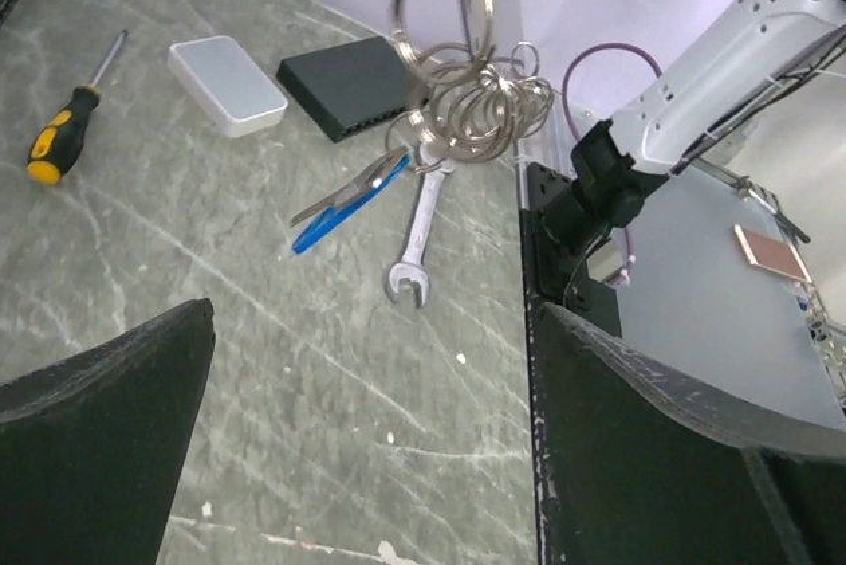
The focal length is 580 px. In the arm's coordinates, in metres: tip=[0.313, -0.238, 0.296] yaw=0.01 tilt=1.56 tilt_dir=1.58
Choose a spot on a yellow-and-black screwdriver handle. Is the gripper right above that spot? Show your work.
Yellow-and-black screwdriver handle: pixel (58, 145)
Where the gripper would land: (203, 537)
Gap right in the picture ≈ -0.164 m
Gap up in the picture ≈ 0.238 m
Picture right, in the arm's axes = (cos(yaw), sin(yaw)) = (cos(0.01), sin(0.01)) = (1.000, 0.010)
Picture up, in the arm's axes = (-sin(yaw), cos(yaw)) = (-0.010, 1.000)
Move = gap right · picture right + gap up · picture up = -0.164 · (1.000, 0.010) + 0.238 · (-0.010, 1.000) = (-0.166, 0.236) m
New position = tip + move = (0.313, -0.238) + (-0.166, 0.236) = (0.147, -0.002) m
Distance to move = √((-0.166)² + 0.236²) = 0.289 m
Lined up (within 0.02 m)? 0.289 ≥ 0.02, so no
